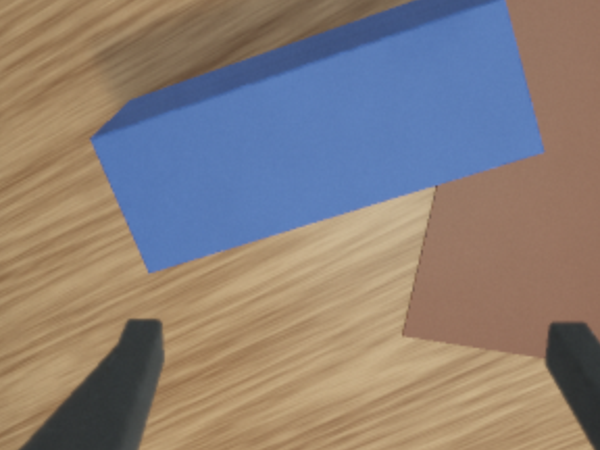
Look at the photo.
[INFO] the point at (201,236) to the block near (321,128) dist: 5 cm
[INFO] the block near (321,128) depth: 22 cm
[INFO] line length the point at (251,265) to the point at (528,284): 11 cm
